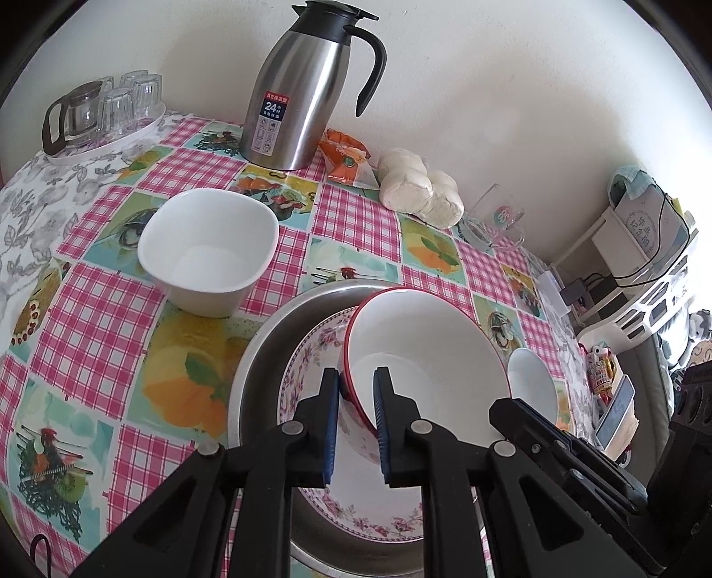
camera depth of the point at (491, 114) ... 40 centimetres
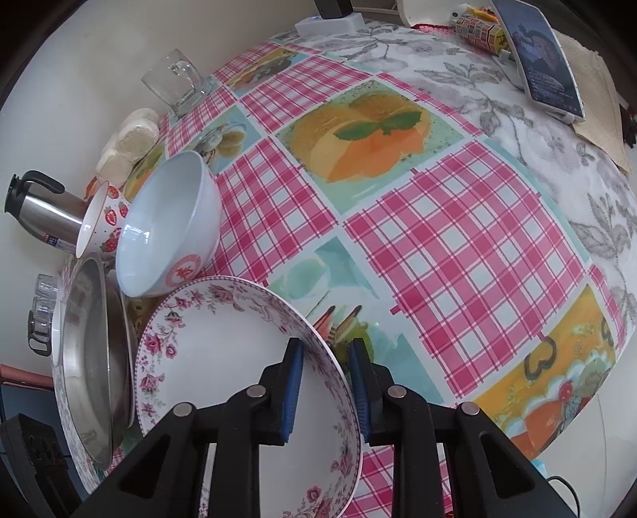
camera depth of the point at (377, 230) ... 14 centimetres
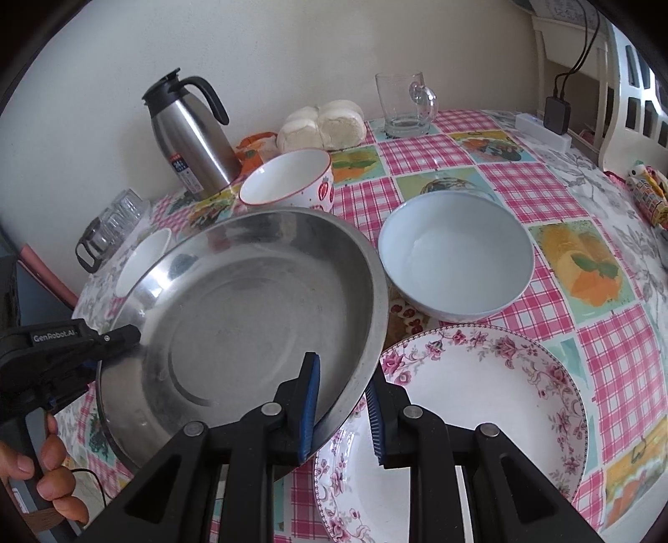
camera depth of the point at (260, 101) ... 42 centimetres
